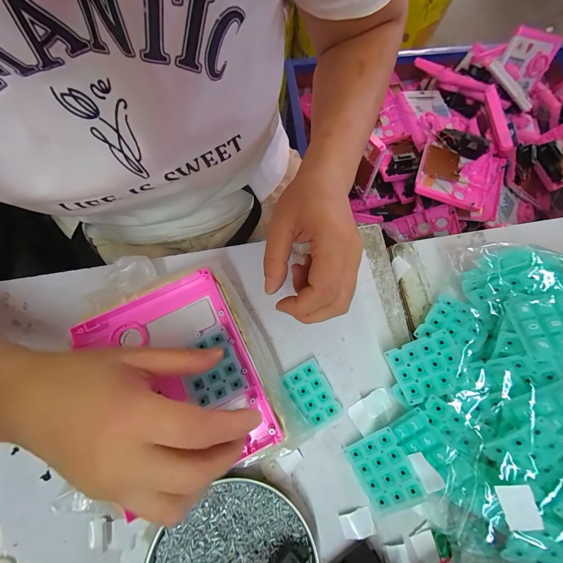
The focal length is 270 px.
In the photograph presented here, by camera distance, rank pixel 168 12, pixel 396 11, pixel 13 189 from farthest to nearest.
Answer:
pixel 396 11 → pixel 13 189 → pixel 168 12

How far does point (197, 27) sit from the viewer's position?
0.490ft

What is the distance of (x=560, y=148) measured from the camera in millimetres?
635

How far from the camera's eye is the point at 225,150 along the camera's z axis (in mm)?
229

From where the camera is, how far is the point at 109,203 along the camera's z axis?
0.225m

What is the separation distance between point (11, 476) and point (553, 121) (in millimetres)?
1226

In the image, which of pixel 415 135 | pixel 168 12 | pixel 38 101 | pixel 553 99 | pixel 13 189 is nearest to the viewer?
pixel 168 12

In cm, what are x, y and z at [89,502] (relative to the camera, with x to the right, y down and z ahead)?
(-16.7, 19.3, 23.6)

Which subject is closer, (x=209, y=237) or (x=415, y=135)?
(x=209, y=237)

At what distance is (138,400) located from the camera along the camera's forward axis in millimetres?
150

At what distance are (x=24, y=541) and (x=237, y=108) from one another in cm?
40.6

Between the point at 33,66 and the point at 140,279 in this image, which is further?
the point at 140,279

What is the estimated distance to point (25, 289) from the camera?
288 mm

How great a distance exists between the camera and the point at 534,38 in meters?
0.694

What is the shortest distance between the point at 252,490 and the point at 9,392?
19.6cm

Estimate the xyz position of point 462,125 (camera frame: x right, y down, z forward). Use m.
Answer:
(0.412, -0.356, 0.614)

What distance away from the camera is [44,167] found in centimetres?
18.8

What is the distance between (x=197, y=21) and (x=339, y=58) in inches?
7.72

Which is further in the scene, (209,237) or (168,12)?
(209,237)

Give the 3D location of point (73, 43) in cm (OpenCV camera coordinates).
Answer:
(-11.6, -13.2, 15.0)

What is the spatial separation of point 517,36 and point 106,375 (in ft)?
3.670

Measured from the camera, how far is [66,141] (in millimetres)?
183

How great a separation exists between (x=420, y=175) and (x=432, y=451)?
1.642ft
